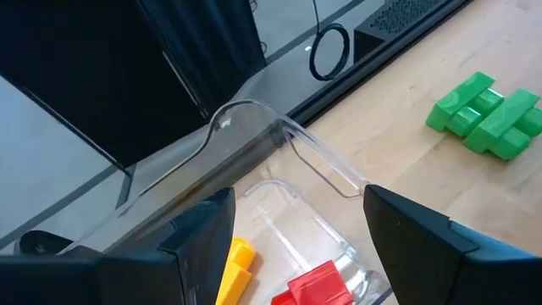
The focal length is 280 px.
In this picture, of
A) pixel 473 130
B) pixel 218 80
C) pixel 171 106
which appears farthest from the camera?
pixel 218 80

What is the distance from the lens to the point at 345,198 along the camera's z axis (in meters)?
0.27

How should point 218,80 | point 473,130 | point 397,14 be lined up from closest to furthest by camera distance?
point 473,130 → point 397,14 → point 218,80

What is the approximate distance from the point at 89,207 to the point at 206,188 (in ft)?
4.90

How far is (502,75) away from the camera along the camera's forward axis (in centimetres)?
30.6

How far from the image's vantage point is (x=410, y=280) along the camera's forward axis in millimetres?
76

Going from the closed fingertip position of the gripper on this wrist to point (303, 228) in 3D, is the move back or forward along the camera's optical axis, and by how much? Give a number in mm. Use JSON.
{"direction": "forward", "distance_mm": 153}

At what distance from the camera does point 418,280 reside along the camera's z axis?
0.07 m

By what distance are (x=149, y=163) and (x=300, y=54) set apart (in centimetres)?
111.1

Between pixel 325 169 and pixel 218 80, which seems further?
pixel 218 80

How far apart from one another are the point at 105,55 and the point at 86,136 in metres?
0.43

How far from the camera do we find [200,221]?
0.08 m

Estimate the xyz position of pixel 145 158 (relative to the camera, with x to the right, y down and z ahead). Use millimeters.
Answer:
(-713, 14, 1524)

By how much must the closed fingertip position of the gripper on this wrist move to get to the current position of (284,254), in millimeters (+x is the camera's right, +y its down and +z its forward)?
(0, 72, 144)

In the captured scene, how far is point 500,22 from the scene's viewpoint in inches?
13.82

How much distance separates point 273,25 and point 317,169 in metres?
1.96

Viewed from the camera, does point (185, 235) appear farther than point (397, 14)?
No

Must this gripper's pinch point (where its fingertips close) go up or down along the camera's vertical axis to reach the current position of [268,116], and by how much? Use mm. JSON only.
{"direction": "up", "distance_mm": 51}

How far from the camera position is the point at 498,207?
0.23 meters

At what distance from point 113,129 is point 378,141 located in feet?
4.43

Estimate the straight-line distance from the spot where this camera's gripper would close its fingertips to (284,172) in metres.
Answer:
0.19

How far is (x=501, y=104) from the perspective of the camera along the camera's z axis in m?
0.25

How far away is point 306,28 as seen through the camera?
1887 millimetres

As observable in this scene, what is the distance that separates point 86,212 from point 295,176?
155.2 cm

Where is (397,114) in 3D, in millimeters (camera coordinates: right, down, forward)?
(141, -46, 309)

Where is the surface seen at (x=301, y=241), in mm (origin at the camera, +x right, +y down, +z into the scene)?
(26, 81, 256)
